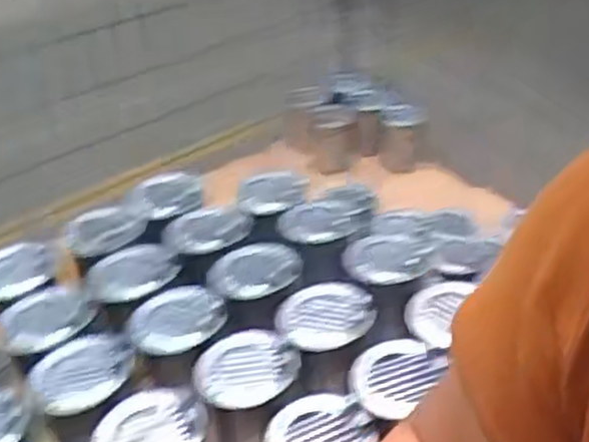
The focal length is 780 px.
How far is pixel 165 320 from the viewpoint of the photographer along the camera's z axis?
0.76 metres

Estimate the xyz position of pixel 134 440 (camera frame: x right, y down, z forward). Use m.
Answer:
(-0.133, 0.184, 0.668)

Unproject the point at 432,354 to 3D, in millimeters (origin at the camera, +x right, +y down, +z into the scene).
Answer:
(124, 120, 694)

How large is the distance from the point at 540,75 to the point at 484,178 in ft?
1.67

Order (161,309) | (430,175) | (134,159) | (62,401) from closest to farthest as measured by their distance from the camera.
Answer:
(62,401)
(161,309)
(430,175)
(134,159)

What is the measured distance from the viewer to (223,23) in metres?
1.45

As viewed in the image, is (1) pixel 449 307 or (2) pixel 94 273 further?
(2) pixel 94 273

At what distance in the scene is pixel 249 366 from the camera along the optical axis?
2.341 feet

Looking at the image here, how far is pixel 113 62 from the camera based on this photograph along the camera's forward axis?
1.41 meters

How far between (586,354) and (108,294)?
62.6 centimetres

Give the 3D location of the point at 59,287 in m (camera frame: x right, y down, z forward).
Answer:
(-0.240, 0.068, 0.825)

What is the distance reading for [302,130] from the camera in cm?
151.9

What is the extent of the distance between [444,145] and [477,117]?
0.578ft

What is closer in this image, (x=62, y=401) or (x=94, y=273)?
(x=62, y=401)

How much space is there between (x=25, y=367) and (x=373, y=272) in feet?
1.11

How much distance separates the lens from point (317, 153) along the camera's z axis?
61.69 inches

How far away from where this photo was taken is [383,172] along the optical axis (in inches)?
57.96

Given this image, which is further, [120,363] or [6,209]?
[6,209]

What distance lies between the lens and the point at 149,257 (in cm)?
85.1

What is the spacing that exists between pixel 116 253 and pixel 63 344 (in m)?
0.14

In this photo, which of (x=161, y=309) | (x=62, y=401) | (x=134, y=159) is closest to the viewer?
(x=62, y=401)

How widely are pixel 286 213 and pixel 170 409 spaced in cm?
28.4

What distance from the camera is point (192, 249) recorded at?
85.1 cm
